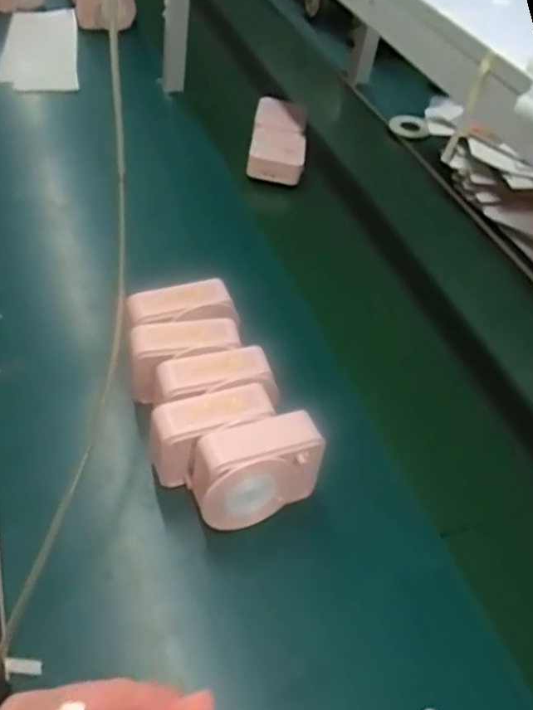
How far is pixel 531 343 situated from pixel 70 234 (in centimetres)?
78.2

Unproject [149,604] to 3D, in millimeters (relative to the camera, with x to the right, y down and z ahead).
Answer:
(-114, 240, 662)

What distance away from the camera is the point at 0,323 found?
85.6cm

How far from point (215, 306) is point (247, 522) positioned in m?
0.251

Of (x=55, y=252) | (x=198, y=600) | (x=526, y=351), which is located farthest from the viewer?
(x=526, y=351)

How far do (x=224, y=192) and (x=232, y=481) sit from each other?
683 millimetres

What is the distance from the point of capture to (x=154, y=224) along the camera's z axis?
1.206 m

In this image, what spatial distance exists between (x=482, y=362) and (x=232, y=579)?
26.63 inches

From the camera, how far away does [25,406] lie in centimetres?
79.3

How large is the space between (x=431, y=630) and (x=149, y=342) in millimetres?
414

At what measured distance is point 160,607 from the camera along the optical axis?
66.2 centimetres

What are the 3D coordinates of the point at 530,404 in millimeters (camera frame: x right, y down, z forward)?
(447, 81, 1142)

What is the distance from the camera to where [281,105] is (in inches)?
48.58

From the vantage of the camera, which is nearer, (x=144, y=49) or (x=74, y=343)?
(x=74, y=343)

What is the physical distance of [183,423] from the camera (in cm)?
66.9

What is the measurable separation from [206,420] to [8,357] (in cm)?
31.6

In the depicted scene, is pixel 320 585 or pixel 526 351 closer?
pixel 320 585

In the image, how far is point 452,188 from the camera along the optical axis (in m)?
1.174

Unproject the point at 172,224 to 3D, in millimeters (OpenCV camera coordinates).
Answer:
(-174, -241, 1197)

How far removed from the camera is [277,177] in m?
1.103

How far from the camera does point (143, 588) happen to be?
26.35 inches

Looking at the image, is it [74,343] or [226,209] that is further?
[226,209]

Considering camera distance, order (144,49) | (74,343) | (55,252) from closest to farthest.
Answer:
(74,343) → (55,252) → (144,49)
